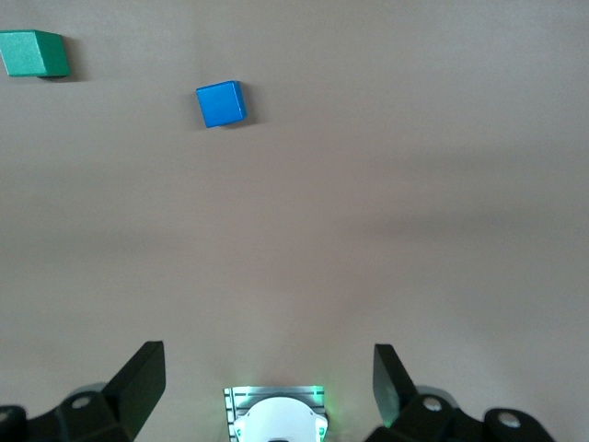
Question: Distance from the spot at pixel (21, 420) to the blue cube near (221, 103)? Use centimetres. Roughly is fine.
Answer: 41 cm

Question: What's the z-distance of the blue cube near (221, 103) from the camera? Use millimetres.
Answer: 454 mm

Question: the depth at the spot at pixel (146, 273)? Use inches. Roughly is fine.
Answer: 23 in

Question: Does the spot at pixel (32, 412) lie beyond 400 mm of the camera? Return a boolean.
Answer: true

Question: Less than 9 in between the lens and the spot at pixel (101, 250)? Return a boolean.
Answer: false

